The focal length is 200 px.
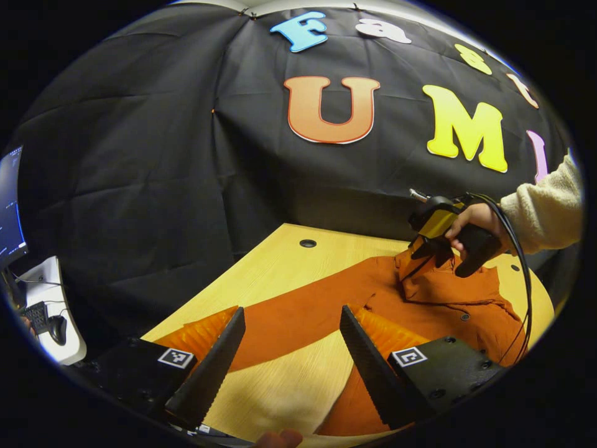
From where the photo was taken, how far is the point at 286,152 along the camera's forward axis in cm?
60.0

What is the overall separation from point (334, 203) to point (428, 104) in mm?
526

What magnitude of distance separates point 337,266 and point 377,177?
1.087 ft

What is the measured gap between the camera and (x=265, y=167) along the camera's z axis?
65.7 cm

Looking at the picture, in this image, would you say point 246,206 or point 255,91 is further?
point 246,206

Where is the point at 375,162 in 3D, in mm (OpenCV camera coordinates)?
(234, -212, 549)

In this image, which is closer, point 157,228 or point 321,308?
point 321,308

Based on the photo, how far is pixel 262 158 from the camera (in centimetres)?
64.2

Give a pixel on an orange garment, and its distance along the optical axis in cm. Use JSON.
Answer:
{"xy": [446, 298], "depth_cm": 32.1}

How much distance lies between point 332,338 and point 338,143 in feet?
1.873

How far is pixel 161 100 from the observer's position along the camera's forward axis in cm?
40.4

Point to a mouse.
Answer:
[58, 327]

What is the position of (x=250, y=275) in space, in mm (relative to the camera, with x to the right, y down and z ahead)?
(-108, 134, 430)

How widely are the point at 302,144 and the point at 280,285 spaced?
0.471m

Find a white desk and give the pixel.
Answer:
(48,293)

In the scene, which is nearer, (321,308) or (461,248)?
(461,248)

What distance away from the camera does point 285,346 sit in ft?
0.823

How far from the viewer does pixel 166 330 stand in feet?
0.788

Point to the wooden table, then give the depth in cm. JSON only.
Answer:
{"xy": [283, 248], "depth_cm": 57.4}

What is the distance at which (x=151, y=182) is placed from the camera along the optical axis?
499 millimetres

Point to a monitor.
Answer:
(7, 199)

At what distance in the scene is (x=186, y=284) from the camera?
66.5cm
